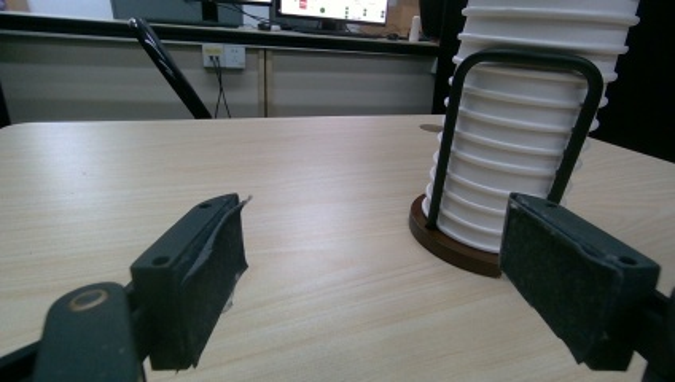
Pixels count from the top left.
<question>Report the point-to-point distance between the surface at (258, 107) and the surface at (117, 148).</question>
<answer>approx. 1.315 m</answer>
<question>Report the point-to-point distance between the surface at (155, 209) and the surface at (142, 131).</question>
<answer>approx. 0.210 m</answer>
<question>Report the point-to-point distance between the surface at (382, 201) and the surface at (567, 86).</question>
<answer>approx. 0.160 m</answer>
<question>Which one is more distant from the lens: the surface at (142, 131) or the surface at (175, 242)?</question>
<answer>the surface at (142, 131)</answer>
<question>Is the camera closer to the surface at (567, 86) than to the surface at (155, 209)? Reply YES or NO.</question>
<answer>YES</answer>
